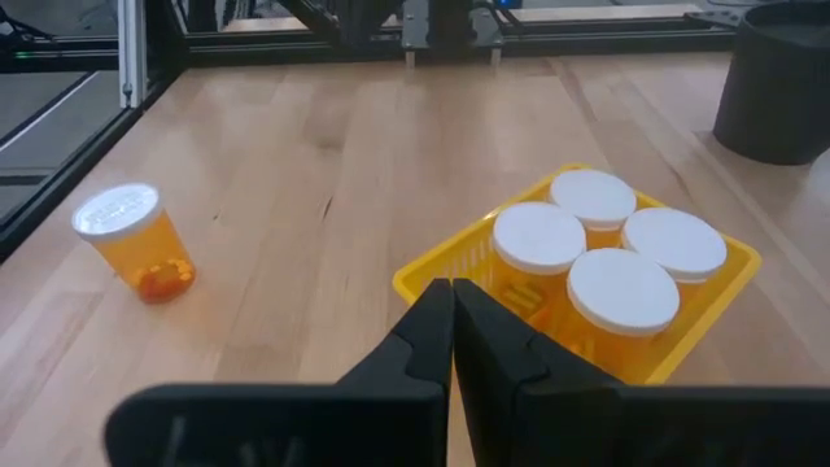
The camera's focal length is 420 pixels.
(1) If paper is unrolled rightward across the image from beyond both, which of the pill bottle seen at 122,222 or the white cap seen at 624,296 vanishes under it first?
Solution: the pill bottle
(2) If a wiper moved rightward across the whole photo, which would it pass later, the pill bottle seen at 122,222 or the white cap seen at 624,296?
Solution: the white cap
